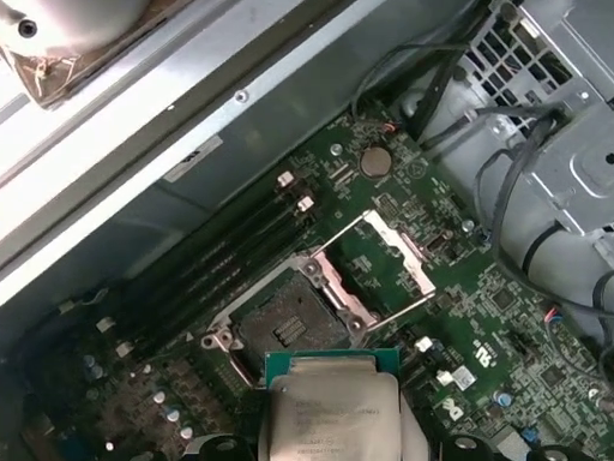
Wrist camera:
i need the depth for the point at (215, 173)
about 9.9 inches
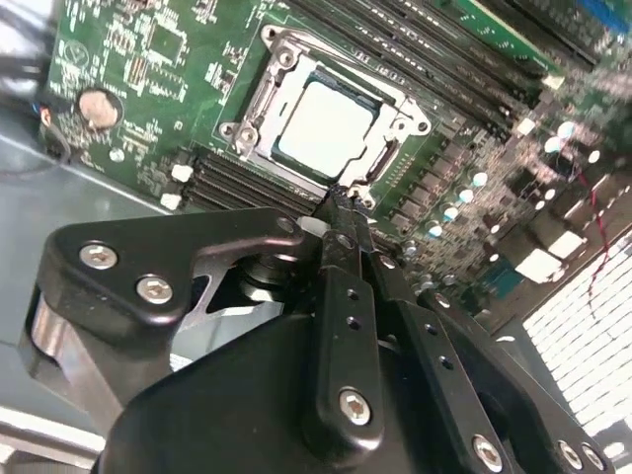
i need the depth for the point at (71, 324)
about 2.7 inches
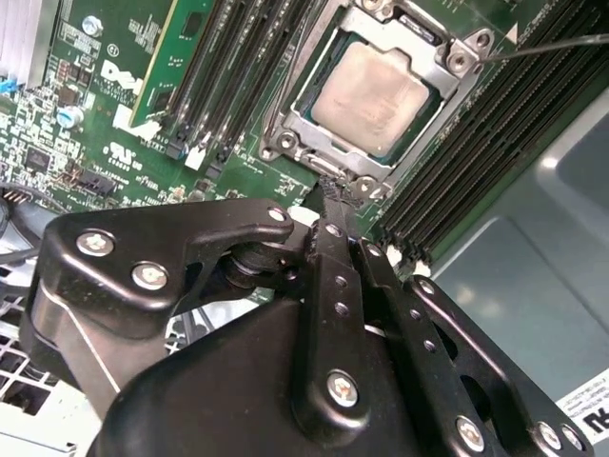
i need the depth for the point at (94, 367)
about 2.4 inches
